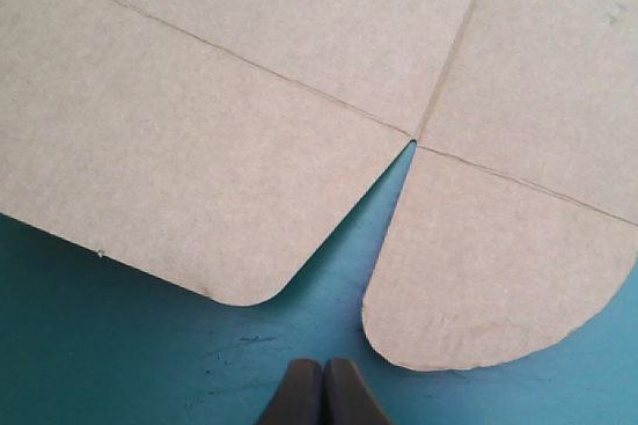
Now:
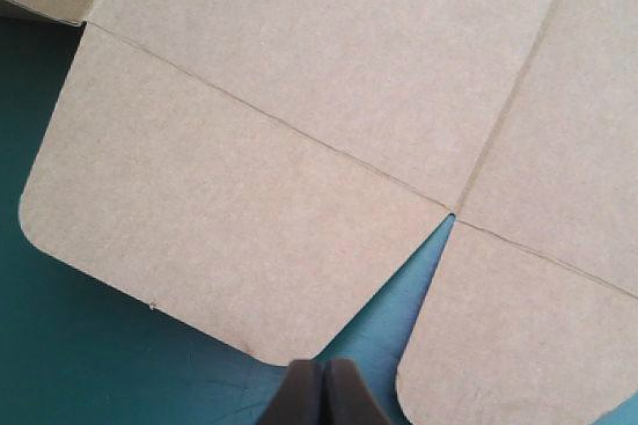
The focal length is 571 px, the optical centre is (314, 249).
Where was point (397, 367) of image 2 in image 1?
[362, 299]
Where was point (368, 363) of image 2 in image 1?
[334, 297]
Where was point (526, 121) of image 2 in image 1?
[485, 35]
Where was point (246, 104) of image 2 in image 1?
[188, 34]
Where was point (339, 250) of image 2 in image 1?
[297, 184]
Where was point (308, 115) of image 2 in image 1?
[256, 42]
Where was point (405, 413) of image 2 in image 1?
[372, 344]
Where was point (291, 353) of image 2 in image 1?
[252, 293]
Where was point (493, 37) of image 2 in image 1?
out of view
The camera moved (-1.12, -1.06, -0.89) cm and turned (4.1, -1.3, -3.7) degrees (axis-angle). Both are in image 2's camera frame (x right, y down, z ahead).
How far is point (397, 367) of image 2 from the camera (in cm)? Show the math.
In image 1: (362, 299)
Lens distortion: small
Without the rotation = (362, 299) rotated by (-4.1, 1.3, 3.7) degrees = (371, 344)
Disparity in x = 371 - 397 = -26 px
Pixels from centre = 371 - 314 = 57 px
Depth = (focal length * move right - pixels from centre * move ahead) / disparity = (571 * (-1.12) - 57 * (-0.89)) / (-26) = (-639.52 - (-50.73)) / (-26) = -588.79 / (-26) = 22.6 cm
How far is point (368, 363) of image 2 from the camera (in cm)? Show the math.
In image 1: (334, 297)
Lens distortion: small
Without the rotation = (334, 297) rotated by (-4.1, 1.3, 3.7) degrees = (343, 340)
Disparity in x = 343 - 368 = -25 px
Pixels from centre = 343 - 314 = 29 px
Depth = (focal length * move right - pixels from centre * move ahead) / disparity = (571 * (-1.12) - 29 * (-0.89)) / (-25) = (-639.52 - (-25.81)) / (-25) = -613.71 / (-25) = 24.5 cm
